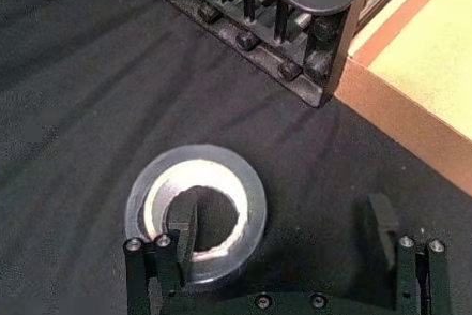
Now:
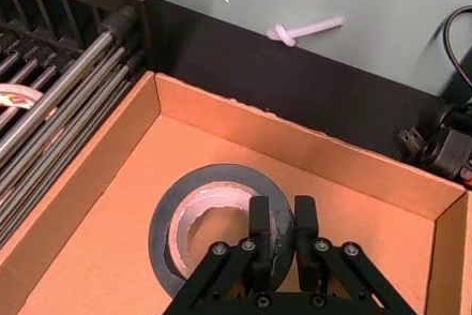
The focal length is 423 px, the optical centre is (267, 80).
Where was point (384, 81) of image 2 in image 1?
out of view
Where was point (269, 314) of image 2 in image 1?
on the gripper
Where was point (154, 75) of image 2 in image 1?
out of view
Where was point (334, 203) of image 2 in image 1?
out of view
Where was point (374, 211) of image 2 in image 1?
out of view
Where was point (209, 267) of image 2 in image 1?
on the gripper
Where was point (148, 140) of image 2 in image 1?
out of view
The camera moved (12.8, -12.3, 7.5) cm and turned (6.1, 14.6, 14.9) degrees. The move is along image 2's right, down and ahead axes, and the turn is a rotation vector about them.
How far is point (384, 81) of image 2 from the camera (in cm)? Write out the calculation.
Same point in image 1: out of view, so can't triangulate
Estimated depth ≈ 32.7 cm
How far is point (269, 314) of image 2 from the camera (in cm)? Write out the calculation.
Same point in image 1: it moves with the camera, so can't triangulate
Estimated depth ≈ 11.4 cm
